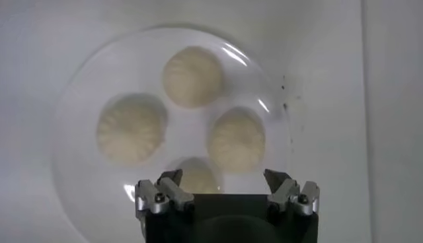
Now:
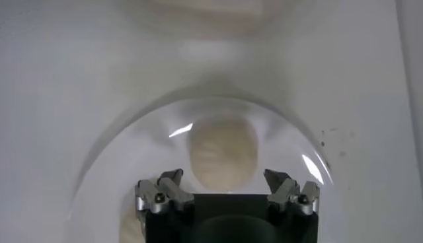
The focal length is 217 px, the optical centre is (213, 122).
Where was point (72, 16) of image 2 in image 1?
out of view
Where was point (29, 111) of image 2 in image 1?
[16, 20]
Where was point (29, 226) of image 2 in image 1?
[11, 118]
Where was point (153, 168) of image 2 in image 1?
[123, 81]
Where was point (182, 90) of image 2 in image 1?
[156, 19]
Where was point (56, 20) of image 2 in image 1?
out of view
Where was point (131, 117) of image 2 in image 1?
[108, 37]
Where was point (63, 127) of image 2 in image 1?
[47, 38]
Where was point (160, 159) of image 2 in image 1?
[130, 73]
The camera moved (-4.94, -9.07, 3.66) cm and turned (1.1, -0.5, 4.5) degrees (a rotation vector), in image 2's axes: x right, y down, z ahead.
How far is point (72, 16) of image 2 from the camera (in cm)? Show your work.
In image 1: out of view, so can't triangulate
Depth ≈ 25.3 cm
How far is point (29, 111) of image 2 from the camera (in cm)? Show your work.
In image 1: (16, 20)
Lens distortion: small
With the camera's turn undone = (16, 20) rotated by (-1.1, 0.5, -4.5) degrees = (14, 41)
Shift in y = 41 - 111 = -70 px
Pixels from centre = 41 - 122 = -81 px
Depth = (focal length * move down - pixels from centre * move ahead) / shift = (217 * (-9.07) - (-81) * 3.66) / (-70) = (-1968.19 - (-296.46)) / (-70) = -1671.73 / (-70) = 23.9 cm
